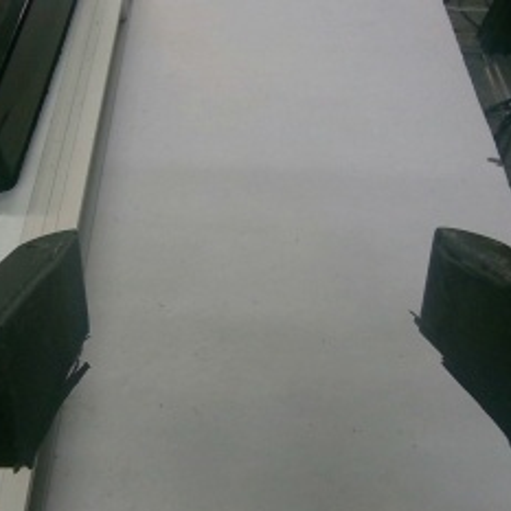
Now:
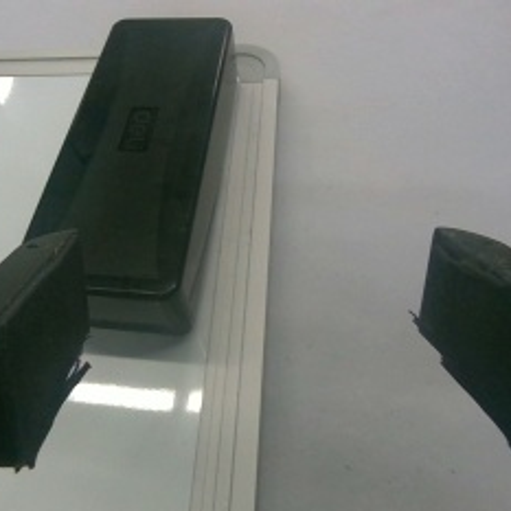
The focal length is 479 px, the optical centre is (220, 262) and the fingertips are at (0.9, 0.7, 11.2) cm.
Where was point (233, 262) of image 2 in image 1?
[59, 126]
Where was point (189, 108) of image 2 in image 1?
out of view
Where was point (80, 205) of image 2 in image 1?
out of view
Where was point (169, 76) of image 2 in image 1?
out of view
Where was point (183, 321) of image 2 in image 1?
out of view
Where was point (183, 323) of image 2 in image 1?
out of view
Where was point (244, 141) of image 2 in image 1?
[85, 25]
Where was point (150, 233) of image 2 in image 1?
out of view
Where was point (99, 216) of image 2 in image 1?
out of view
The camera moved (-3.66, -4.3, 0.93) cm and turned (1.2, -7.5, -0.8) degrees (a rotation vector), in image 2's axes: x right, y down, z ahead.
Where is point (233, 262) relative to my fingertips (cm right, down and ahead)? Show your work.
Match in image 1: (59, 126)
Lens distortion: small
Corrected for the turn = (59, 126) rotated by (-1.2, 7.5, 0.8) degrees = (129, 139)
Shift in y = 139 - 262 = -123 px
Pixels from centre = 139 - 262 = -123 px
Depth = (focal length * move down - pixels from centre * move ahead) / shift = (479 * (-4.3) - (-123) * 0.93) / (-123) = (-2059.7 - (-114.39)) / (-123) = -1945.31 / (-123) = 15.8 cm
Right of the camera = (x - centre x) * depth / focal length = (233 - 220) * 15.8 / 479 = 0.4 cm
Down from the camera = (y - centre y) * depth / focal length = (262 - 262) * 15.8 / 479 = 0.0 cm
Offset = (right, down, depth) - fingertips = (0.4, 0.0, 15.8) - (0.9, 0.7, 11.2) = (-0.5, -0.7, 4.6) cm
Between the fingers? no
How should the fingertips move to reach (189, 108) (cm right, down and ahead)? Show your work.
Match in image 1: out of view, so can't triangulate
Depth by eye ~ 16.4 cm
Right of the camera = (x - centre x) * depth / focal length = (189 - 220) * 16.4 / 479 = -1.1 cm
Down from the camera = (y - centre y) * depth / focal length = (108 - 262) * 16.4 / 479 = -5.3 cm
Offset = (right, down, depth) - fingertips = (-1.1, -5.3, 16.4) - (0.9, 0.7, 11.2) = (-2.0, -6.0, 5.2) cm
Between the fingers? no
